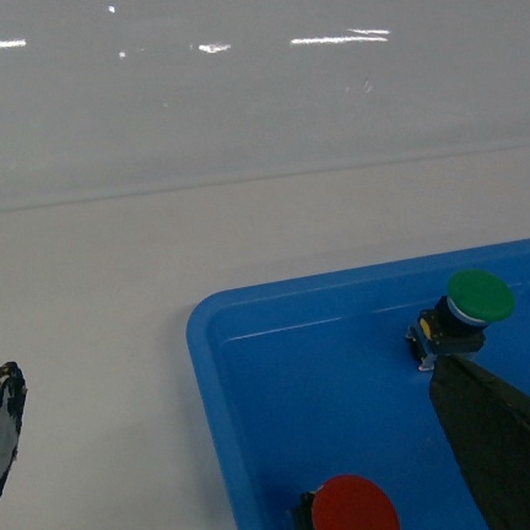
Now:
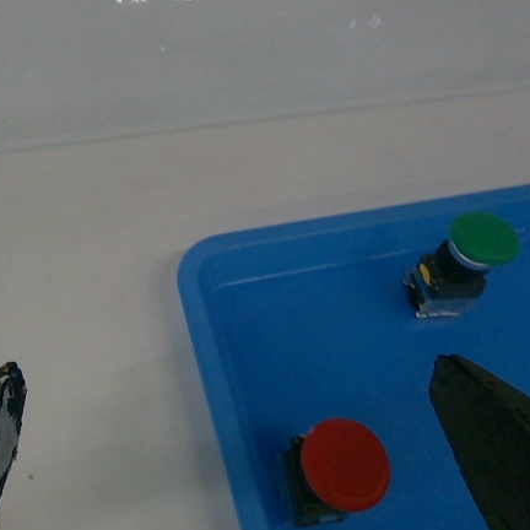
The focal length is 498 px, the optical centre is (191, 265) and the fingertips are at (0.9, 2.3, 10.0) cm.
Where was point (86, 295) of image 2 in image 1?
[97, 348]
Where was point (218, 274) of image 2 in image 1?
[226, 328]
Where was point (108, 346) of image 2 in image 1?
[118, 399]
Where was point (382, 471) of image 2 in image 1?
[392, 527]
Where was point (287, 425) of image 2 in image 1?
[296, 480]
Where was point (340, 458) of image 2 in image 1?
[350, 515]
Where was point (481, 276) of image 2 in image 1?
[480, 331]
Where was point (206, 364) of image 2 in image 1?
[216, 419]
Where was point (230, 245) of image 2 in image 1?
[237, 300]
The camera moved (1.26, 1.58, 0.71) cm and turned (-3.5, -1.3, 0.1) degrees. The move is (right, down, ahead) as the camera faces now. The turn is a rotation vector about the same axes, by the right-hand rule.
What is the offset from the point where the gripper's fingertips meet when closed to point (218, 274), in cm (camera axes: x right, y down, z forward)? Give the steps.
Match in image 1: (226, 328)
Lens distortion: small
With the camera's turn undone = (226, 328) rotated by (3.5, 1.3, -0.1) degrees = (237, 297)
Shift in y = 297 − 274 = 23 px
Pixels from centre = 297 − 265 = 32 px
Depth = (focal length × move down − pixels from centre × move ahead) / shift = (498 × 1.58 − 32 × 0.71) / 23 = (786.84 − 22.72) / 23 = 764.12 / 23 = 33.2 cm
Right of the camera = (x − centre x) × depth / focal length = (218 − 191) × 33.2 / 498 = 1.8 cm
Down from the camera = (y − centre y) × depth / focal length = (274 − 265) × 33.2 / 498 = 0.6 cm
From the fingertips = (right, down, depth) − fingertips = (1.8, 0.6, 33.2) − (0.9, 2.3, 10.0) = (0.9, -1.7, 23.2) cm
Is that point where the fingertips would close? no
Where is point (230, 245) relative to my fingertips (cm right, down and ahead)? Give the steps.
Match in image 1: (237, 300)
Lens distortion: small
With the camera's turn undone = (237, 300) rotated by (3.5, 1.3, -0.1) degrees = (248, 269)
Shift in y = 269 − 245 = 24 px
Pixels from centre = 269 − 265 = 4 px
Depth = (focal length × move down − pixels from centre × move ahead) / shift = (498 × 1.58 − 4 × 0.71) / 24 = (786.84 − 2.84) / 24 = 784 / 24 = 32.7 cm
Right of the camera = (x − centre x) × depth / focal length = (230 − 191) × 32.7 / 498 = 2.6 cm
Down from the camera = (y − centre y) × depth / focal length = (245 − 265) × 32.7 / 498 = -1.3 cm
From the fingertips = (right, down, depth) − fingertips = (2.6, -1.3, 32.7) − (0.9, 2.3, 10.0) = (1.7, -3.6, 22.7) cm
Is that point where the fingertips would close? no
